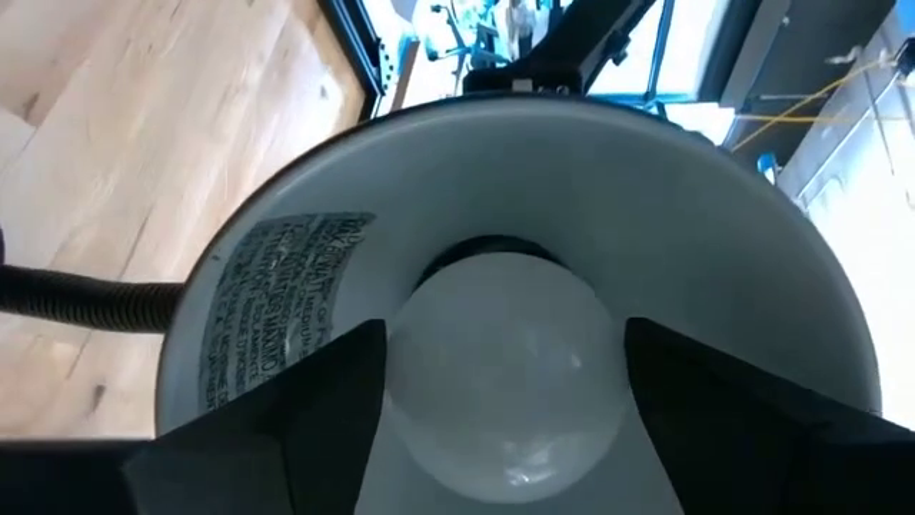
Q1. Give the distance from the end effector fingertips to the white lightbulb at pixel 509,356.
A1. 0.5cm

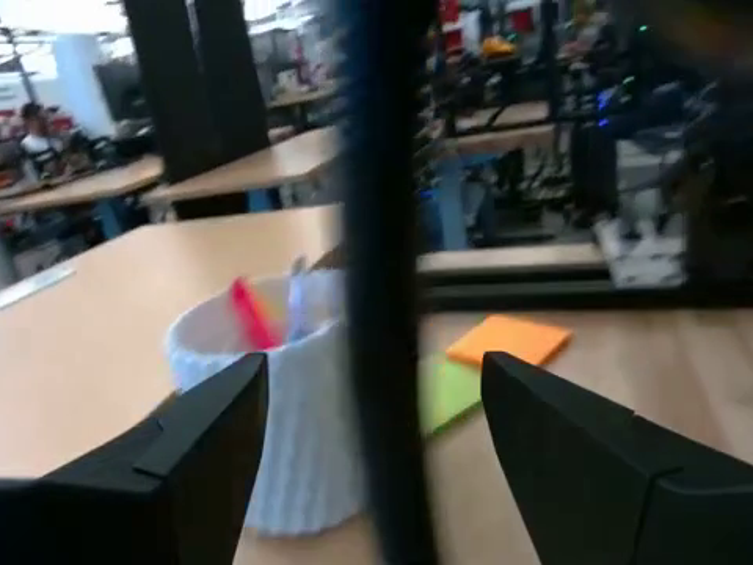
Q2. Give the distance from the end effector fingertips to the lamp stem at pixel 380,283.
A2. 2.3cm

